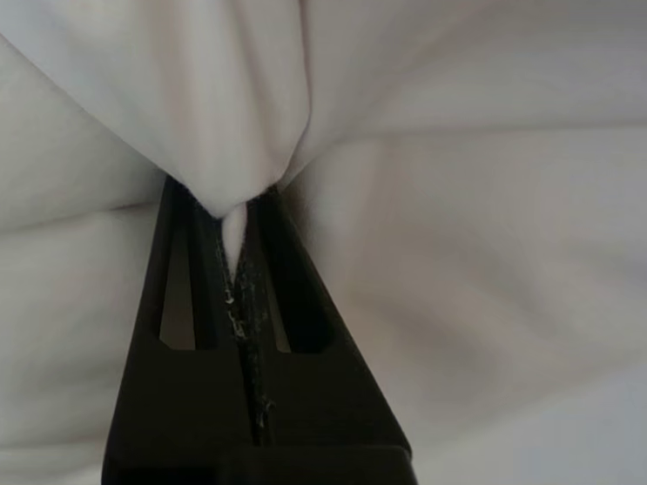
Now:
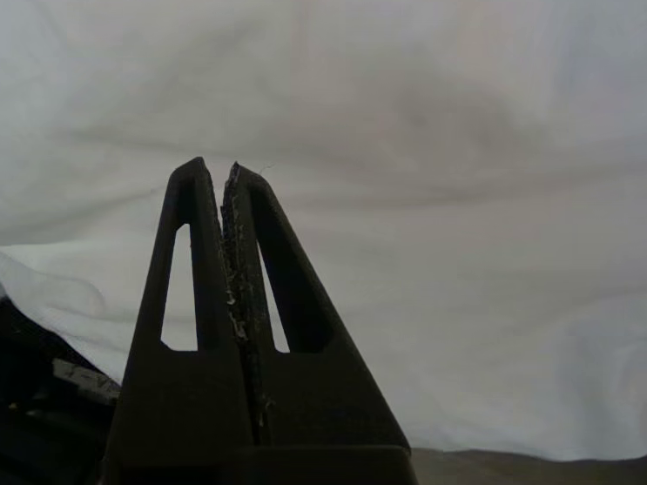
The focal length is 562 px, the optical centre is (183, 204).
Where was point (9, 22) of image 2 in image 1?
out of view
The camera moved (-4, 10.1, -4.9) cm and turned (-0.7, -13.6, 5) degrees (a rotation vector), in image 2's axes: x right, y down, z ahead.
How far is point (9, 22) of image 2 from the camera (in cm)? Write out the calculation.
In image 1: out of view, so can't triangulate
Estimated depth ≈ 21.0 cm
